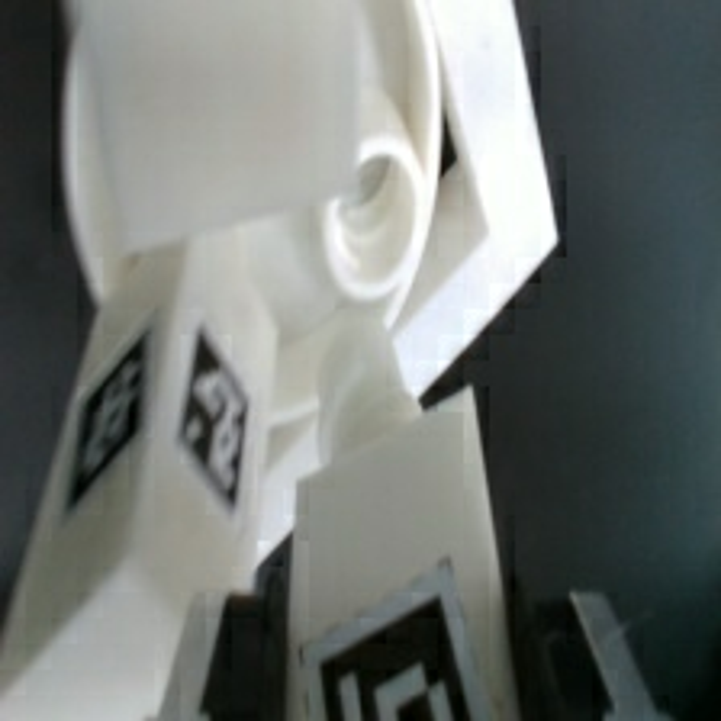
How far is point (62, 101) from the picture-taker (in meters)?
0.151

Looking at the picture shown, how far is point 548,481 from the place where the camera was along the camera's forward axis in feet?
0.887

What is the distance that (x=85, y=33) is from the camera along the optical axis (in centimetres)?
6.3

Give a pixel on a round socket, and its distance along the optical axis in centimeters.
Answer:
(381, 226), 17.2 centimeters

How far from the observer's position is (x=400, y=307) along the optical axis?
17.1 centimetres

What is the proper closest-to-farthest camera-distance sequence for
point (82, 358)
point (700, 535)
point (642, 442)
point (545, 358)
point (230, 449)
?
point (230, 449)
point (82, 358)
point (545, 358)
point (642, 442)
point (700, 535)

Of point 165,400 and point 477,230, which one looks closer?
point 165,400

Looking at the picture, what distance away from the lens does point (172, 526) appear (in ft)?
0.345

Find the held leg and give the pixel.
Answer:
[403,629]

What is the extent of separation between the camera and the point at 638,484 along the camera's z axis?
11.45 inches

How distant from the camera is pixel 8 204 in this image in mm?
158

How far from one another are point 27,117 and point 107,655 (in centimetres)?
10.2

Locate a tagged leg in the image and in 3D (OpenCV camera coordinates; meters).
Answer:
(162, 420), at (-0.043, 0.008, 0.108)

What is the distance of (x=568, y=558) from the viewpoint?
0.301 meters

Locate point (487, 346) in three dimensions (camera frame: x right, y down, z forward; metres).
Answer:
(0.054, -0.002, 0.226)

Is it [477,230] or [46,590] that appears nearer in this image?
[46,590]

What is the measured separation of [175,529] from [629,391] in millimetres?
232

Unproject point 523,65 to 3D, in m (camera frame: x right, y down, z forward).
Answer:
(0.046, -0.047, 0.148)

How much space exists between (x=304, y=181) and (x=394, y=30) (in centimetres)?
8.9

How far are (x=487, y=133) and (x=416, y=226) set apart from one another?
0.026m
